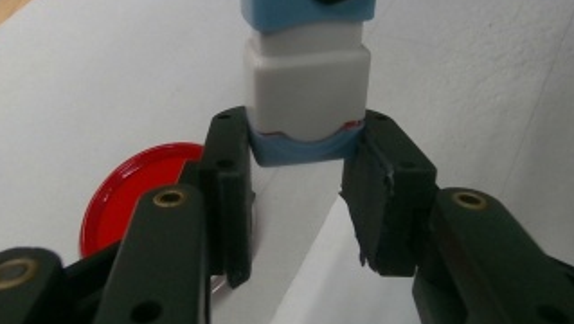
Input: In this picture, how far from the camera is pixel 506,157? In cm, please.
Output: 17.1 centimeters
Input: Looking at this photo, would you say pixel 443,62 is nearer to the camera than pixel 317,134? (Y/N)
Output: N
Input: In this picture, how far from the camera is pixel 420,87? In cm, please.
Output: 20.2 centimeters
